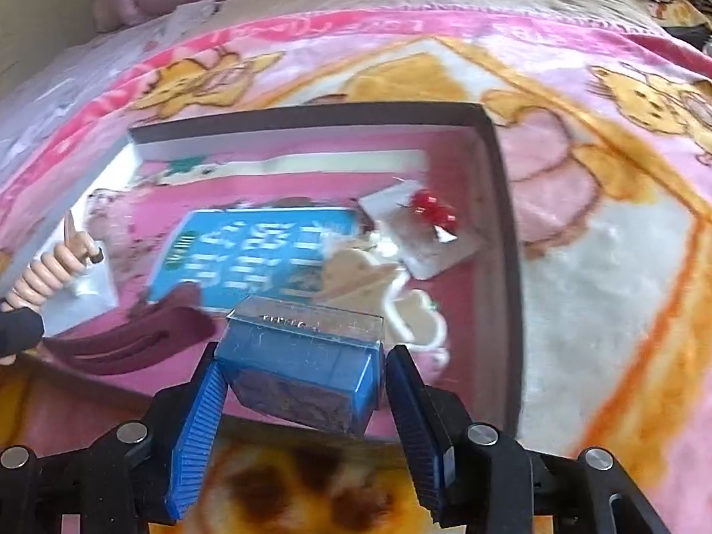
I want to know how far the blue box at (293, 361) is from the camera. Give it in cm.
10.6 centimeters

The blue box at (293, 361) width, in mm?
46 millimeters

